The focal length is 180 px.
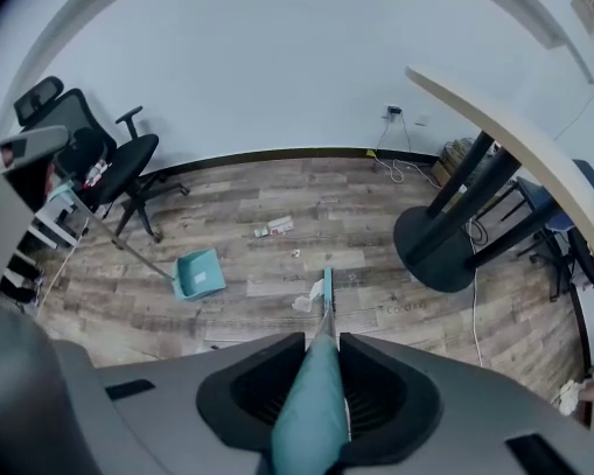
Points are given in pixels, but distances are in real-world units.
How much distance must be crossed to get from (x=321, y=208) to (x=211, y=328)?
851 mm

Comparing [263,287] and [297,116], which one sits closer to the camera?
[263,287]

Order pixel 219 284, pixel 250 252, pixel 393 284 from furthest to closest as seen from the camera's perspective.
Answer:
1. pixel 250 252
2. pixel 219 284
3. pixel 393 284

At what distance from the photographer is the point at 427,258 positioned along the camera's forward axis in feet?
2.58

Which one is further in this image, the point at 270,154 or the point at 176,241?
the point at 270,154

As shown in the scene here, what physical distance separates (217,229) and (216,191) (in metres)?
0.32

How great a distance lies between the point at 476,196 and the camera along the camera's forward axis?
0.36 m

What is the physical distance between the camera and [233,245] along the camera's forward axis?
94.6 centimetres

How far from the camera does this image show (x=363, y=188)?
1.08 metres

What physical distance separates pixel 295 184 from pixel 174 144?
98.0 centimetres

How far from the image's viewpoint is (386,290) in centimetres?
74.2

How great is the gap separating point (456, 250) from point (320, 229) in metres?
0.84

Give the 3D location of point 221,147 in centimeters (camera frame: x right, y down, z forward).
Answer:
(-56.7, -65.5, 120.0)

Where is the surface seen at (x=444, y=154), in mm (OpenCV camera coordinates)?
(1142, -693, 1042)

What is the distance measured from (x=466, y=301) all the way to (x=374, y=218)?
71.0 cm

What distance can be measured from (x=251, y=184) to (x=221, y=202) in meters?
0.23

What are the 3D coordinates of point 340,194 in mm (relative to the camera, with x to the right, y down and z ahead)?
(266, -275, 1067)

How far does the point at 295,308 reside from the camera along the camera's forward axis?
2.452 feet

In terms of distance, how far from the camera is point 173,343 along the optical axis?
27.68 inches

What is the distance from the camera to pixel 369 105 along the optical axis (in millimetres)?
907

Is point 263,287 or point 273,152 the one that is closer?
point 263,287

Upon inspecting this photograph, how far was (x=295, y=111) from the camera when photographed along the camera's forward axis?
3.240 feet

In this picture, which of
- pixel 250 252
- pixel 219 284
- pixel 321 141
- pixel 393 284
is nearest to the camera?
pixel 393 284
